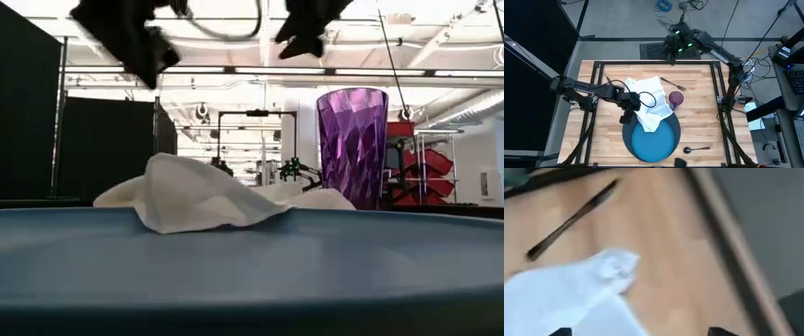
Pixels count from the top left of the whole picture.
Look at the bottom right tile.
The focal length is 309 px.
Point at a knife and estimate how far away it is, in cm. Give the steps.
Location: (575, 217)
Edges: (527, 258), (617, 183)
Size in pixels = √((617 − 527)² + (258 − 183)²) = 117 px
Physical size ≈ 21.5 cm
Distance = focal length × physical size / size in pixels = 309 × 21.5 / 117 = 56.8 cm
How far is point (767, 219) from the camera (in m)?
1.394
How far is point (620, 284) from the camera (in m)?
0.471
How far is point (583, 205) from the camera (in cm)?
56.4
